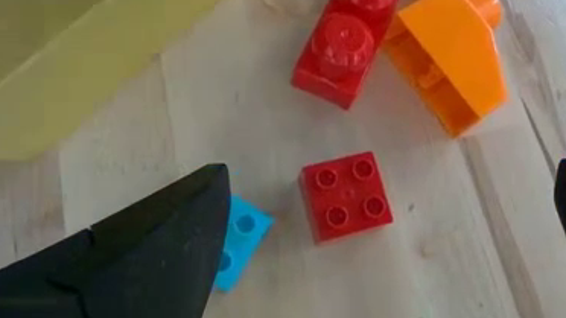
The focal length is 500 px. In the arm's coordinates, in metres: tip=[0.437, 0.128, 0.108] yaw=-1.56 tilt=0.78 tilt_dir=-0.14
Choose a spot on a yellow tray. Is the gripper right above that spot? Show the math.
Yellow tray: pixel (17, 31)
Spot straight below the gripper: (343, 254)
Offset right in the image ~ -0.150 m
Offset up in the image ~ 0.093 m
Image right, in the arm's axes = (cos(yaw), sin(yaw)) = (cos(-1.56), sin(-1.56)) = (0.011, -1.000)
Image up, in the arm's axes = (-sin(yaw), cos(yaw)) = (1.000, 0.011)
Move = offset right * image right + offset up * image up = -0.150 * (0.011, -1.000) + 0.093 * (1.000, 0.011) = (0.091, 0.151) m
Target = tip + move = (0.437, 0.128) + (0.091, 0.151) = (0.528, 0.279) m
Distance to move = sqrt(0.091**2 + 0.151**2) = 0.176 m
Lined up (within 0.02 m)? 0.176 >= 0.02, so no
